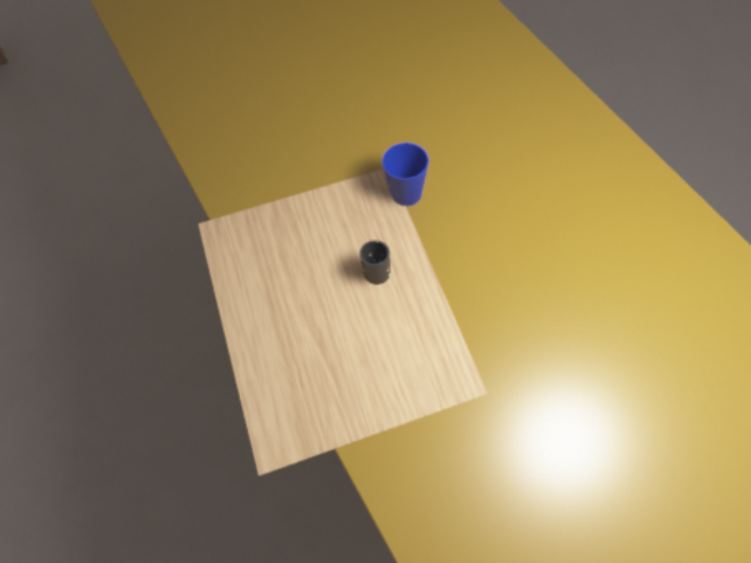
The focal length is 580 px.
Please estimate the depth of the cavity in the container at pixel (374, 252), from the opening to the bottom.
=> roughly 6.2 cm
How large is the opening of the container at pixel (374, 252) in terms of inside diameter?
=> roughly 4.4 cm
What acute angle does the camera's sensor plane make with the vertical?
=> roughly 61°
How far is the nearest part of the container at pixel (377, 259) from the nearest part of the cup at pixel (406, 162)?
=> roughly 11.8 cm
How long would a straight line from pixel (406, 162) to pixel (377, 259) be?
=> roughly 19.9 cm
